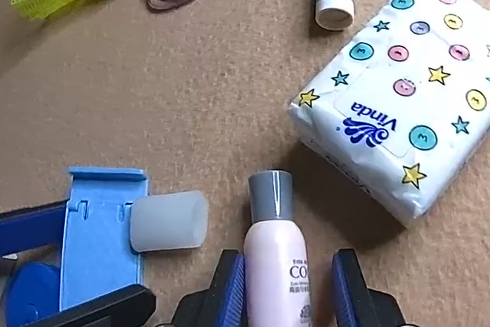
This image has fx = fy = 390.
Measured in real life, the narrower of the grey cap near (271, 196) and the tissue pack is the grey cap.
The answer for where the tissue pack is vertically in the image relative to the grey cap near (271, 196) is up.
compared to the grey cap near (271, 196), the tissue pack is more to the right in this shot.
